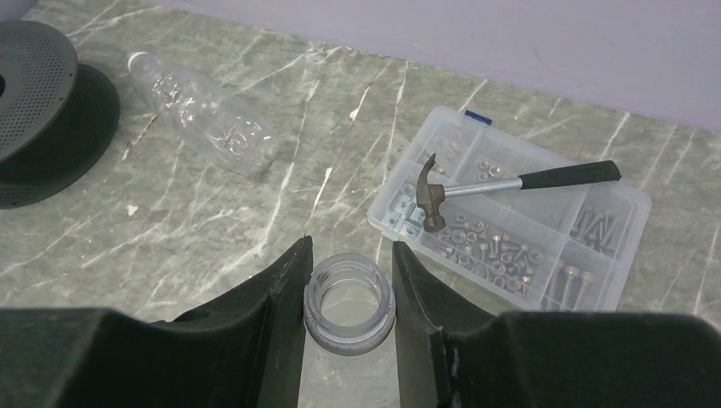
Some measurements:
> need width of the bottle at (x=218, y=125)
About 6.2 centimetres across.
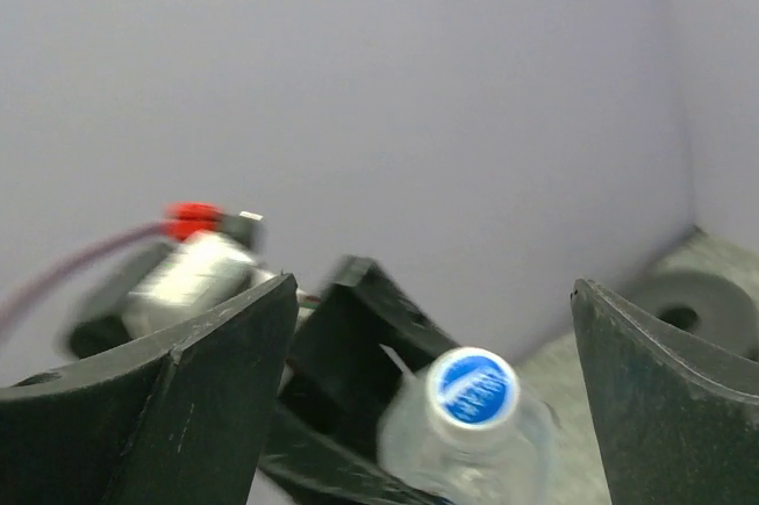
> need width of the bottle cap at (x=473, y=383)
About 3.1 centimetres across.
